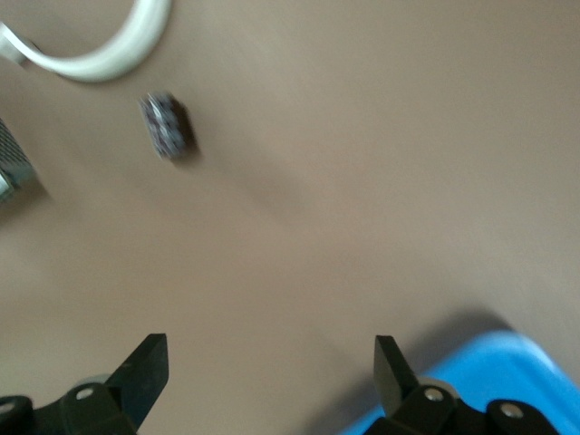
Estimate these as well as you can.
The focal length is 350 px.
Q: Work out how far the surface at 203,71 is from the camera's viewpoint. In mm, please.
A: 302 mm
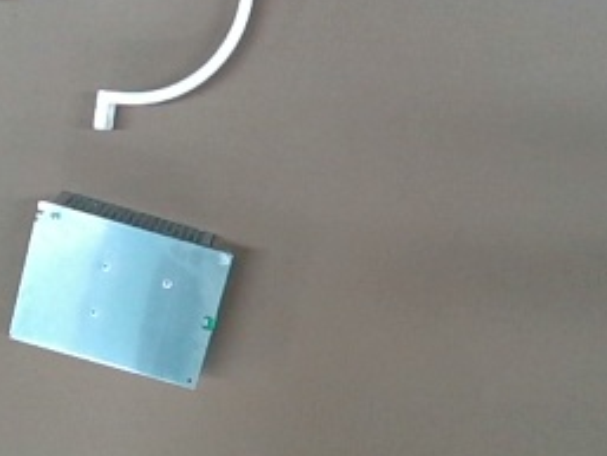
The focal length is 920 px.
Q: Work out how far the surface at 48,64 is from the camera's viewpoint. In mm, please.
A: 595 mm
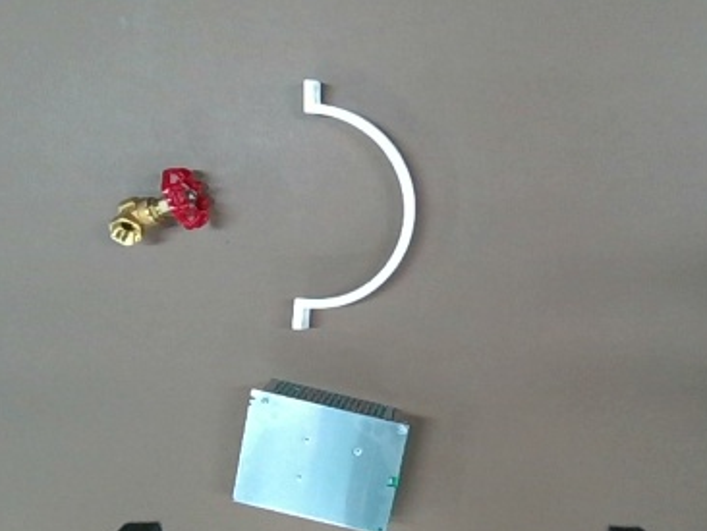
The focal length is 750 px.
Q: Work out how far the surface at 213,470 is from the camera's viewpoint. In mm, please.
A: 662 mm
